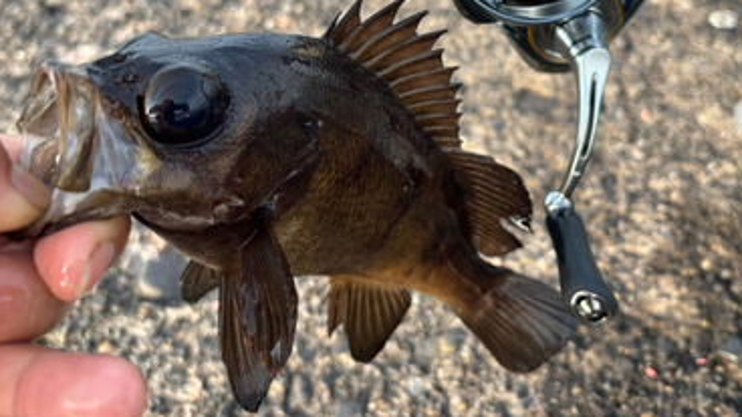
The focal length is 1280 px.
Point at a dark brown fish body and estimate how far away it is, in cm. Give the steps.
Position in the image: (297, 184)
Edges: (35, 91), (571, 325)
Size in the image = √((571 - 35)² + (325 - 91)²) = 585 px
True size ≈ 12.2 cm
Depth = focal length · true size / size in the image = 1280 · 12.2 / 585 = 26.7 cm
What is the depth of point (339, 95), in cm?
27.1
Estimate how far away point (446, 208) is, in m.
0.299
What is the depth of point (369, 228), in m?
0.280
